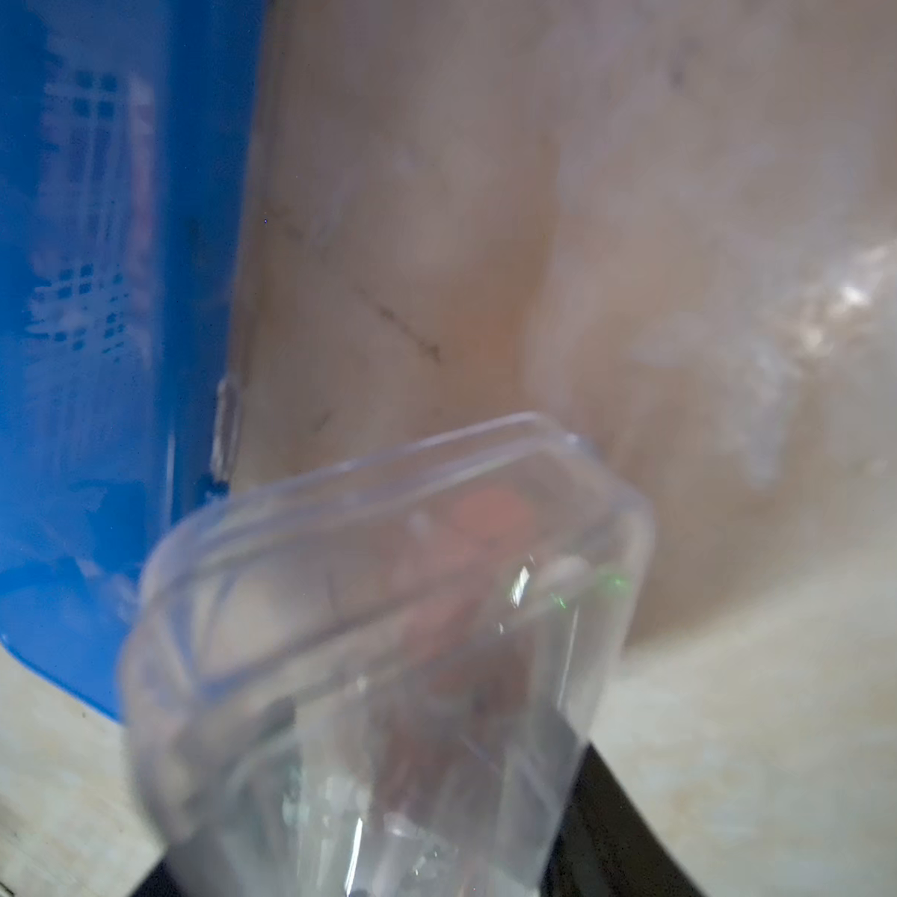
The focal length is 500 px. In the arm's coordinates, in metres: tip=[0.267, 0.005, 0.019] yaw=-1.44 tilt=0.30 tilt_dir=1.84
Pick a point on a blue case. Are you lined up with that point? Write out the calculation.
Blue case: at (45, 128)
Where the gripper would land: (413, 664)
Gap right in the image: about -0.040 m
Gap up in the image: about 0.092 m
Image right, in the arm's axes = (cos(yaw), sin(yaw)) = (cos(-1.44), sin(-1.44)) = (0.130, -0.991)
Image up, in the arm's axes = (-sin(yaw), cos(yaw)) = (0.991, 0.130)
Move = gap right * image right + gap up * image up = -0.040 * (0.130, -0.991) + 0.092 * (0.991, 0.130) = (0.086, 0.052) m
Goal = tip + move = (0.267, 0.005) + (0.086, 0.052) = (0.353, 0.057) m
Length of the move = sqrt(0.086^2 + 0.052^2) = 0.100 m
Lined up (within 0.02 m)? 0.100 >= 0.02, so no
